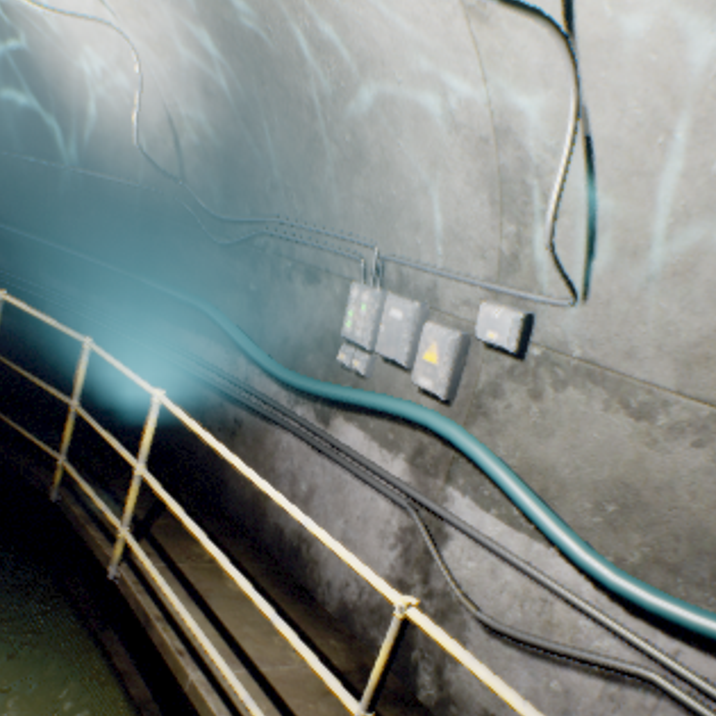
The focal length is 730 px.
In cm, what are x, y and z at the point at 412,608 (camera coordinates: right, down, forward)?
(20, 93, 259)

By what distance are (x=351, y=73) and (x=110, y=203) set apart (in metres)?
3.72

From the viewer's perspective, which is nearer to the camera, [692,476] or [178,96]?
[692,476]

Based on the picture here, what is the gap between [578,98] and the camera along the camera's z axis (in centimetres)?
336

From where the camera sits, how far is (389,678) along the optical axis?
14.4 ft

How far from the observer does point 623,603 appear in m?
3.45

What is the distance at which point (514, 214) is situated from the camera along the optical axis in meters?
4.00

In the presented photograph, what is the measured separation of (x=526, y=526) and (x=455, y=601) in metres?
0.68

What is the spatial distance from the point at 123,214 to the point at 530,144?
4.76m

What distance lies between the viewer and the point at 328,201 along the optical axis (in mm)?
5384

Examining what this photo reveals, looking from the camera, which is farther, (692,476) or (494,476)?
(494,476)

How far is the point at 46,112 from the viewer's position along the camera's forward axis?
747cm

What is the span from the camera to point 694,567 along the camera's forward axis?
10.6 feet

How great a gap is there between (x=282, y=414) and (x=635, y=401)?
2882 mm

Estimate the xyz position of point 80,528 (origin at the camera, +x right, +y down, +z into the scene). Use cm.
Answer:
(-208, 129, 517)

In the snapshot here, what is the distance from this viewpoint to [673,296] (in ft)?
11.0

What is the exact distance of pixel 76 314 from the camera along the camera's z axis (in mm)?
7600

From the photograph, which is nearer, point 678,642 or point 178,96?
point 678,642

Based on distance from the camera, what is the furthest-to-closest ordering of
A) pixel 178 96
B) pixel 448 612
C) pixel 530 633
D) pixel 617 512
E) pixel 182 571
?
pixel 178 96, pixel 182 571, pixel 448 612, pixel 530 633, pixel 617 512

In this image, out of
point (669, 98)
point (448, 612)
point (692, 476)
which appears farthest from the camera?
point (448, 612)

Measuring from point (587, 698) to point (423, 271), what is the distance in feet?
8.47

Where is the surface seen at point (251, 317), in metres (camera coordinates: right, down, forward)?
(-0.93, -0.31, 6.31)

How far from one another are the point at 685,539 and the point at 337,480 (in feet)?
8.32
